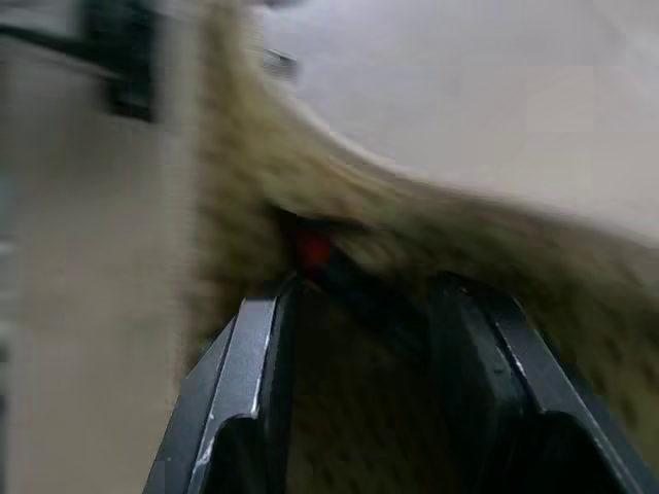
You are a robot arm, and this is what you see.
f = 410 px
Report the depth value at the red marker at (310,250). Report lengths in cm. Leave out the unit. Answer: 10
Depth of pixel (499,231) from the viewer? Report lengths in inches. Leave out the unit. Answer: 3
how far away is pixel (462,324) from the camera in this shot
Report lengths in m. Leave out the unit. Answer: 0.07
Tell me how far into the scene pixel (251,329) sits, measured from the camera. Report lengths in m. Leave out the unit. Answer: 0.07
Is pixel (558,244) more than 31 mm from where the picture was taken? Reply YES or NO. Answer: YES.
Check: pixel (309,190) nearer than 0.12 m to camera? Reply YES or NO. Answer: YES.
